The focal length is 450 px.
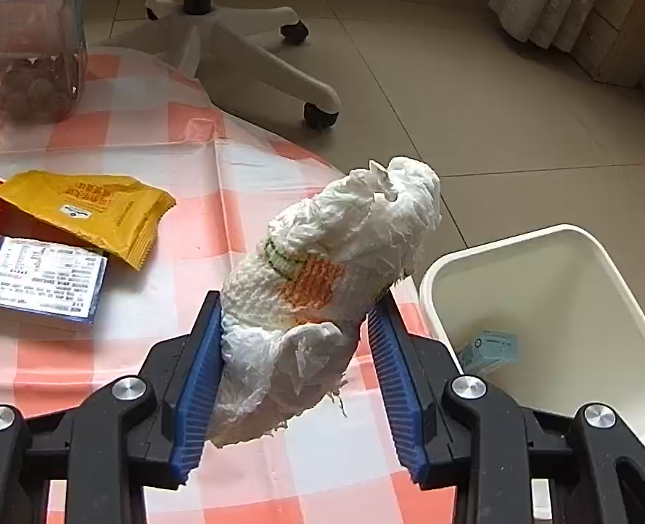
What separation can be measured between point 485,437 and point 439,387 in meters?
0.02

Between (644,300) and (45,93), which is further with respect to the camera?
(644,300)

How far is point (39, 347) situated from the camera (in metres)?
0.24

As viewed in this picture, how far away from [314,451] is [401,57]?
1.00 m

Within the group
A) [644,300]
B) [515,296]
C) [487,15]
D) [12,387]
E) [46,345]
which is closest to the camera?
[12,387]

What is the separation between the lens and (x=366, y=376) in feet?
0.93

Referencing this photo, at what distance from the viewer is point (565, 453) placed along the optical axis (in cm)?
7.0

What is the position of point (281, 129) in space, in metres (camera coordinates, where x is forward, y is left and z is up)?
(0.780, 0.074, 0.238)

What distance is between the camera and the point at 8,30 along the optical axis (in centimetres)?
25.9

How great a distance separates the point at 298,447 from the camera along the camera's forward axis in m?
0.25

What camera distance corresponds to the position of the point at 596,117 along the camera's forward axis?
1096 mm

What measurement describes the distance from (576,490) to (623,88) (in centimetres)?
174.8

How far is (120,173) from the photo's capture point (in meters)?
0.33

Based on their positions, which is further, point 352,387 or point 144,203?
point 144,203

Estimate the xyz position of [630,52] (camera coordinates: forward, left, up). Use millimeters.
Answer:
(1157, -1093, 672)

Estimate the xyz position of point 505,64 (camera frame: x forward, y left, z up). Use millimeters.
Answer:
(1130, -543, 554)

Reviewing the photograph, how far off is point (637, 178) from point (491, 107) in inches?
18.49

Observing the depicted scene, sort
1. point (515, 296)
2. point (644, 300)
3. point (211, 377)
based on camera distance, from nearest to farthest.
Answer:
point (211, 377) → point (515, 296) → point (644, 300)

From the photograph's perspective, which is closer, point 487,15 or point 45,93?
point 45,93

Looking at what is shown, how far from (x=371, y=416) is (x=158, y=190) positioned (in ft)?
0.72

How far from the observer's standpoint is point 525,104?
3.376ft

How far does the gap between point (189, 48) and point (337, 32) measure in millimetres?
508

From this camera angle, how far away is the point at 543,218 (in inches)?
31.47
